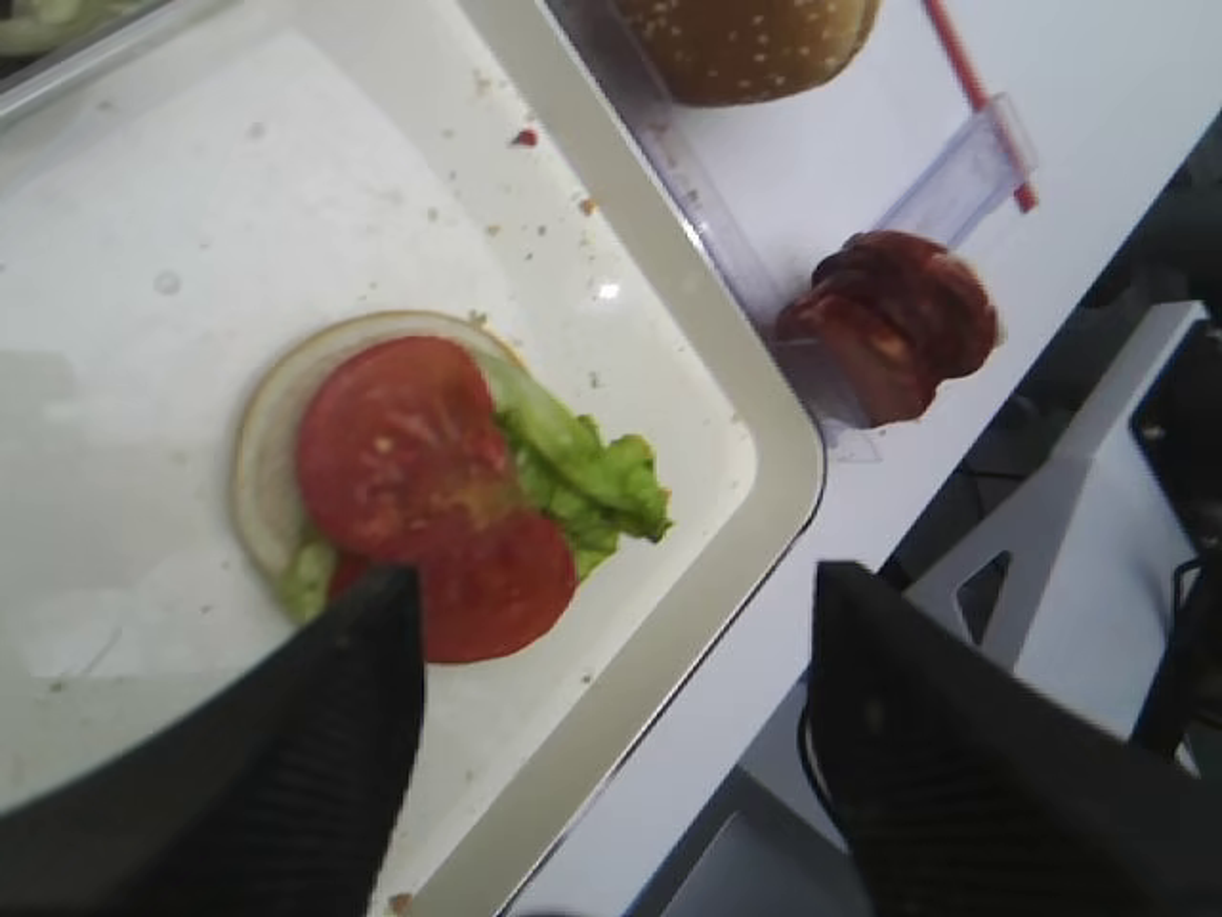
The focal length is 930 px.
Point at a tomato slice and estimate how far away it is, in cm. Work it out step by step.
Pixel: (405, 467)
Opposite edges: (364, 351), (431, 550)
Size in the image = √((431 - 364)² + (550 - 351)²) = 210 px
True size ≈ 5.2 cm
Depth = focal length · true size / size in the image = 930 · 5.2 / 210 = 23.0 cm
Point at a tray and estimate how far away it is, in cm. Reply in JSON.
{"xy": [298, 167], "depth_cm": 24.8}
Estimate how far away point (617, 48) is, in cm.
29.5
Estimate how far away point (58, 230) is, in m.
0.219
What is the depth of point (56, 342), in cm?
21.9
